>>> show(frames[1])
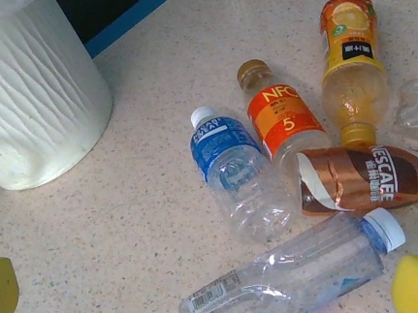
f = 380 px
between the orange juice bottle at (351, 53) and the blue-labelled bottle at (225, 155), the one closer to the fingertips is the blue-labelled bottle.
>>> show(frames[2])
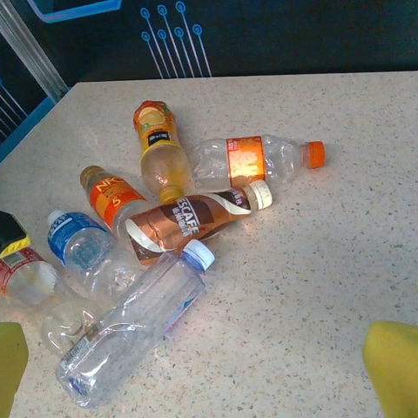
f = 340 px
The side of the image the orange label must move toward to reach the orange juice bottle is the left.
